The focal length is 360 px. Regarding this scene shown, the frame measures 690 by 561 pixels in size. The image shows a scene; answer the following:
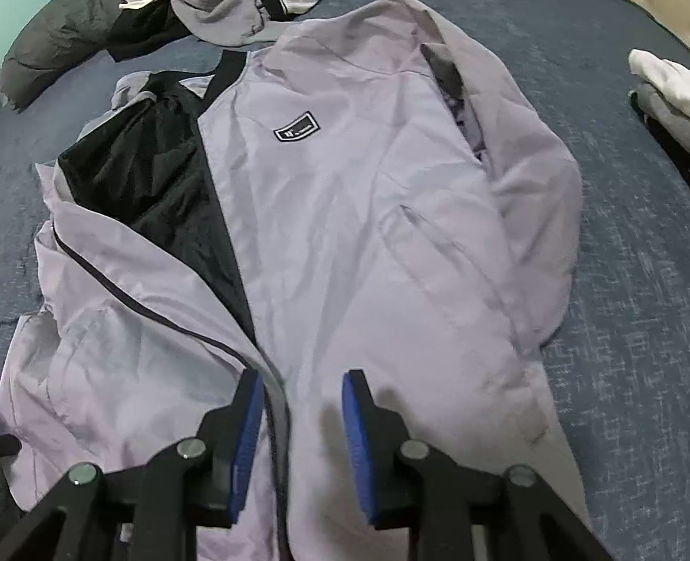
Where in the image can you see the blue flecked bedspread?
[656,386]

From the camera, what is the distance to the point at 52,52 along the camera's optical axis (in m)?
0.58

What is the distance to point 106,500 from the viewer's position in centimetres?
5.9

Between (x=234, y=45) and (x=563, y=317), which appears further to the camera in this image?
(x=234, y=45)

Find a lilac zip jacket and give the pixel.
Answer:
[360,236]

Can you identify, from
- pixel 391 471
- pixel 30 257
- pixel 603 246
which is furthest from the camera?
pixel 30 257

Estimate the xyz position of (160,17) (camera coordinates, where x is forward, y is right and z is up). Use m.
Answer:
(0.555, -0.372, 0.575)

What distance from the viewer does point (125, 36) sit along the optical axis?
54.7 centimetres

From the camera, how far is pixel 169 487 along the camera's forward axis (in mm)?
61

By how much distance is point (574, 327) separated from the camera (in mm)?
216

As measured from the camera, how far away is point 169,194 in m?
0.32

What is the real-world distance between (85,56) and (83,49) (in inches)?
1.32

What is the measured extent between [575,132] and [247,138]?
1.095ft

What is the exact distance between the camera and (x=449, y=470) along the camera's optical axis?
0.238 feet

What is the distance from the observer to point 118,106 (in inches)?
14.76

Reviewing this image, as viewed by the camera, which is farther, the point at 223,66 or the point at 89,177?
the point at 223,66

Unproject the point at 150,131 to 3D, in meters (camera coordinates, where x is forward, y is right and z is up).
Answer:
(0.333, -0.208, 0.166)

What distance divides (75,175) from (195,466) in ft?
1.12

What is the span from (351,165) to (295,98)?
12.8cm
